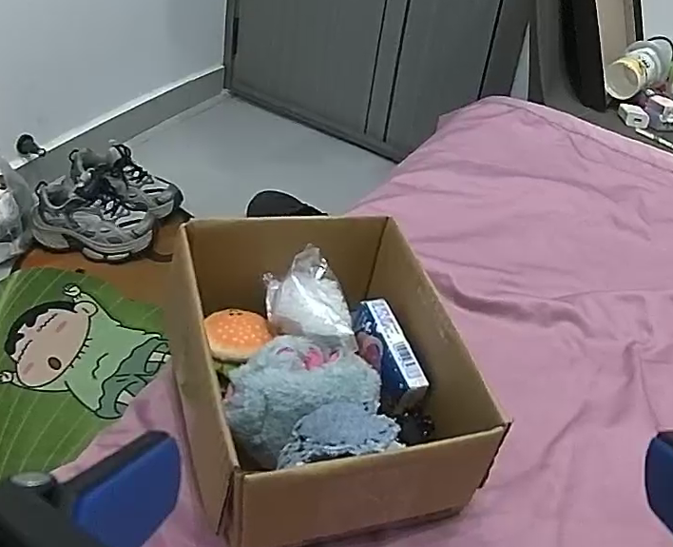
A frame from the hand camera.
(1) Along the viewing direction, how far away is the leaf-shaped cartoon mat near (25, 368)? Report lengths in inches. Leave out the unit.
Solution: 42.5
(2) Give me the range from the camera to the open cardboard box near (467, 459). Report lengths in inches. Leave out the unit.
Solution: 15.2
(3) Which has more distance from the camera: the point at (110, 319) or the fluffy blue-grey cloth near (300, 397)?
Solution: point at (110, 319)
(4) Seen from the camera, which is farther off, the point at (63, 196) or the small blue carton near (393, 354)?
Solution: point at (63, 196)
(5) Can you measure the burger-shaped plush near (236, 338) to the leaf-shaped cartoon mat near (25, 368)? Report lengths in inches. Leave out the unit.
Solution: 29.9
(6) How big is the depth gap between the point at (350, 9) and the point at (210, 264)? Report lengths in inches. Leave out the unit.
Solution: 43.0
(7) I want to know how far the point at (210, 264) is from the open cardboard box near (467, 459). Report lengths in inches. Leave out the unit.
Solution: 8.9
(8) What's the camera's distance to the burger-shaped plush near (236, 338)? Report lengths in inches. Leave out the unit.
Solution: 18.7
